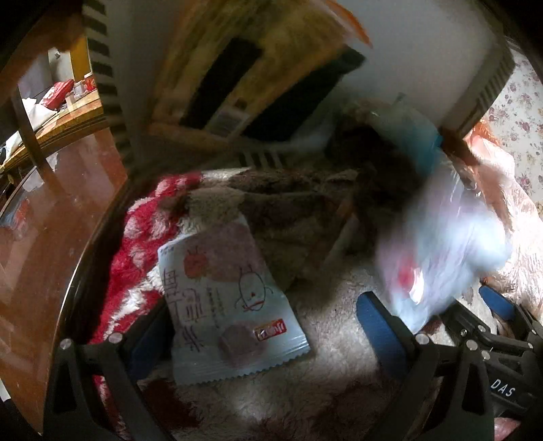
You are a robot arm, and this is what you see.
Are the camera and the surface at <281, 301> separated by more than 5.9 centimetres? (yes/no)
Yes
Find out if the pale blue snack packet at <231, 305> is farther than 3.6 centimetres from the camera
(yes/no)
Yes
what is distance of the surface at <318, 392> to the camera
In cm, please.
7 centimetres
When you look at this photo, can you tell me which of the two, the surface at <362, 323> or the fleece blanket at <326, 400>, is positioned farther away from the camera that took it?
The surface at <362, 323>
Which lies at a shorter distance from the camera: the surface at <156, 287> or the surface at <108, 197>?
The surface at <156, 287>
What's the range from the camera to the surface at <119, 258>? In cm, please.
12 centimetres
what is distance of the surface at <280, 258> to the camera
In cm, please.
12 centimetres
